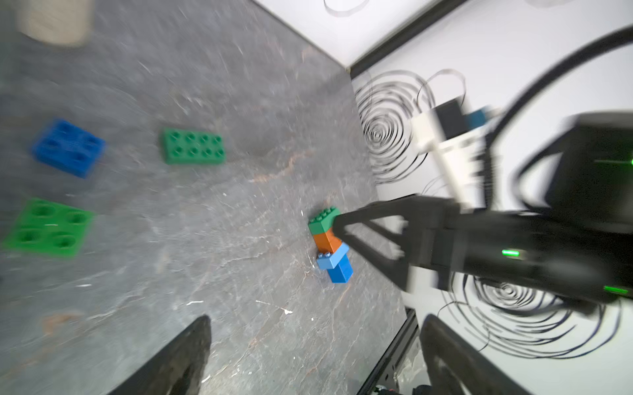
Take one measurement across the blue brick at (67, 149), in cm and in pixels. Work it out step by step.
True span ≈ 3.5 cm
Edges: (58, 168), (78, 128)
Apparent span = √((78 − 58)² + (168 − 128)²) = 45 px
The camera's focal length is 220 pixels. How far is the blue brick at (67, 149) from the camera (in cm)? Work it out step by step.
Depth = focal length × true span / apparent span = 220 × 3.5 / 45 = 17.1 cm
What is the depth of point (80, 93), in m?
0.207
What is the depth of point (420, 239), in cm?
15.6
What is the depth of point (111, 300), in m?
0.192
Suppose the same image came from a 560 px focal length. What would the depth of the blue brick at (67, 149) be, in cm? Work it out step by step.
Depth = focal length × true span / apparent span = 560 × 3.5 / 45 = 43.6 cm
